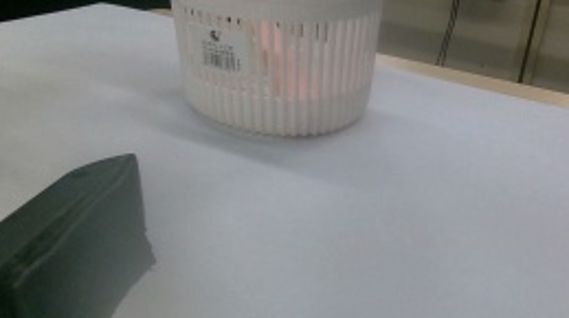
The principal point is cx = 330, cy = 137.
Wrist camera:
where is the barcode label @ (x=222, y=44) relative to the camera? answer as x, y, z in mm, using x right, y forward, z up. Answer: -69, 305, 59
